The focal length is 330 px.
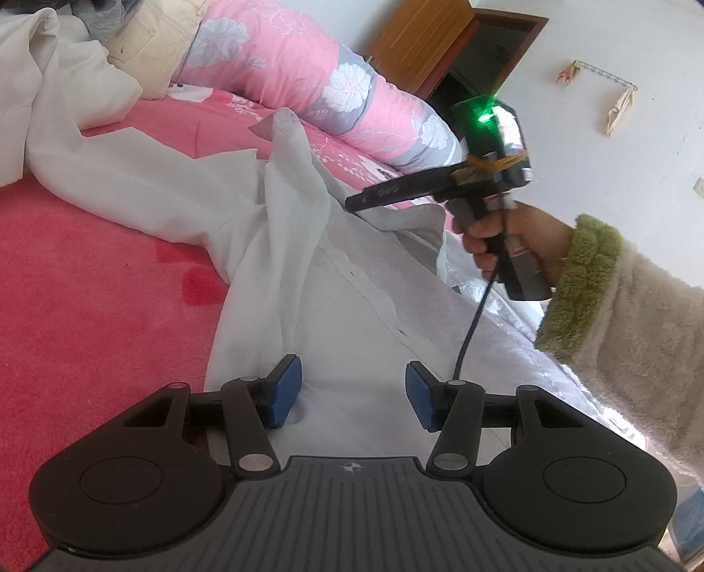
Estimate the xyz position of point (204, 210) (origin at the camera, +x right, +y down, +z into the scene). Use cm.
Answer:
(-9.6, -5.1, 19.0)

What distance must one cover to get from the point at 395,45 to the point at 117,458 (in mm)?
2547

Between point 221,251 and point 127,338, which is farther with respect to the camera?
point 221,251

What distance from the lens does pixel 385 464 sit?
0.209 ft

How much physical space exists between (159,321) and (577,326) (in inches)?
11.33

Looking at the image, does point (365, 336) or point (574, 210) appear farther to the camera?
point (574, 210)

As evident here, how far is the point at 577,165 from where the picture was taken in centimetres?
132.3

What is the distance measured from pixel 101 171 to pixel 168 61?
1.103 ft

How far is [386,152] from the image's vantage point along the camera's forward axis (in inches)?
32.16

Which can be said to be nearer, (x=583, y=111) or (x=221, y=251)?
(x=221, y=251)

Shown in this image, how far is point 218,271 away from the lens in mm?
174

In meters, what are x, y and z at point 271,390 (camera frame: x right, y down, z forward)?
(-0.028, 0.034, 0.105)

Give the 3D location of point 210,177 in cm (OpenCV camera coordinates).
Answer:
(-10.4, -8.2, 21.1)

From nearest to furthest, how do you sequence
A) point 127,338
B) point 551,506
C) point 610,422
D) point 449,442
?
point 551,506 → point 449,442 → point 127,338 → point 610,422

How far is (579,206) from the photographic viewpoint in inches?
51.69

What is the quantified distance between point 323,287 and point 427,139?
2.512ft

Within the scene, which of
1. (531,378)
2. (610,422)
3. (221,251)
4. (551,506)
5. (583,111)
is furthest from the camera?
(583,111)

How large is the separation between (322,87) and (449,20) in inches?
93.59

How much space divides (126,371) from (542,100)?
7.157 ft

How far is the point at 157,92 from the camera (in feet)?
1.122

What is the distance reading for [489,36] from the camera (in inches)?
82.11

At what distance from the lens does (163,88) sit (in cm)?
35.1

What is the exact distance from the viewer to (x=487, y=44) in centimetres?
211.8
